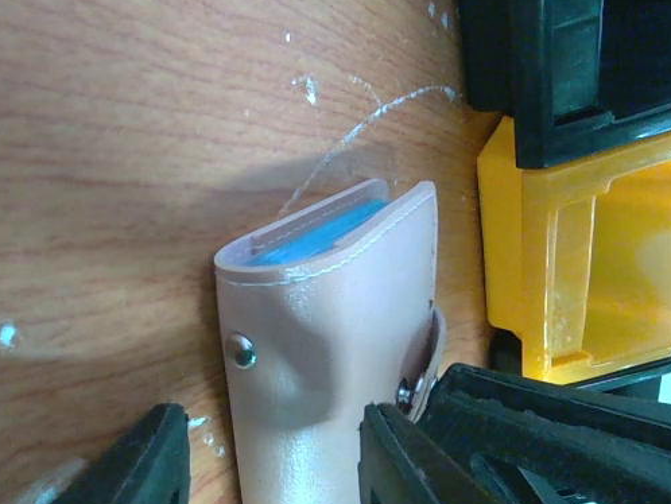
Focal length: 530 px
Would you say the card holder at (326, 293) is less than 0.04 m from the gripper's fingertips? Yes
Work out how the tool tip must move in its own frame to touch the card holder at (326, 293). 0.010 m right, then 0.024 m up, then 0.010 m forward
